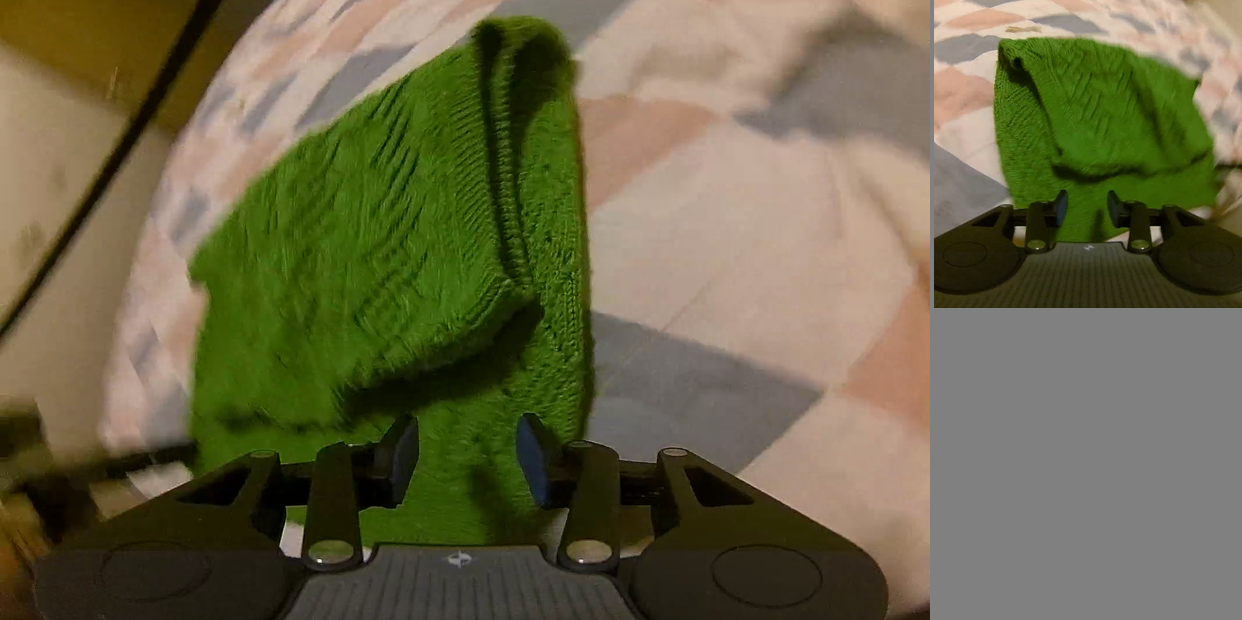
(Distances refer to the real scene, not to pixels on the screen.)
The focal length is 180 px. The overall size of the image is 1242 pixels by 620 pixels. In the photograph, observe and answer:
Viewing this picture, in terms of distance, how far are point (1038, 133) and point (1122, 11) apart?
622 mm

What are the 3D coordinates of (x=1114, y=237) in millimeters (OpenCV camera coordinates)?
(28, 90, 175)

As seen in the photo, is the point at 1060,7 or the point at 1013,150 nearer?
the point at 1013,150

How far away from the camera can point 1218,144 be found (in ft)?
1.113

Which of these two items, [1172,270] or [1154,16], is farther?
[1154,16]

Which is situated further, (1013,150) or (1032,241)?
(1013,150)

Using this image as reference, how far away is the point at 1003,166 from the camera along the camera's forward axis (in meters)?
0.172

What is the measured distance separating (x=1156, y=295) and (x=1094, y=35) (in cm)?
46.1

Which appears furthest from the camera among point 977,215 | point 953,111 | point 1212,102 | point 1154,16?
point 1154,16

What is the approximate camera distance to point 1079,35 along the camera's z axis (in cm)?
33.8

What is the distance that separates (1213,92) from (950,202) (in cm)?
69.8

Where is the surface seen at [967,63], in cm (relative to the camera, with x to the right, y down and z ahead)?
(-20.0, -15.0, 21.3)

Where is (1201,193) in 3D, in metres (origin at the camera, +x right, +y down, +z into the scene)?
(0.187, 0.067, 0.243)

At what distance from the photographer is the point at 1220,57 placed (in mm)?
496

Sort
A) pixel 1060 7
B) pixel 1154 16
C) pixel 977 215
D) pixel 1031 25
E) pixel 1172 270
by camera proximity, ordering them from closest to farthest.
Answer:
1. pixel 1172 270
2. pixel 977 215
3. pixel 1031 25
4. pixel 1060 7
5. pixel 1154 16

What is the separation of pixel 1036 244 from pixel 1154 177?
7.43 inches

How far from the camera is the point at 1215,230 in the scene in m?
0.060

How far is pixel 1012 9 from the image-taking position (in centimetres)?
31.5

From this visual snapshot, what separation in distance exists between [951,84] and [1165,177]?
0.339m

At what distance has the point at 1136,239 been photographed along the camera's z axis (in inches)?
2.57

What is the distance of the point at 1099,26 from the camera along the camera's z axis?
0.390 meters

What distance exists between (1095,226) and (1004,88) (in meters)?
0.193

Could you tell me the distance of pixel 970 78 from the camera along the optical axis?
0.670 ft
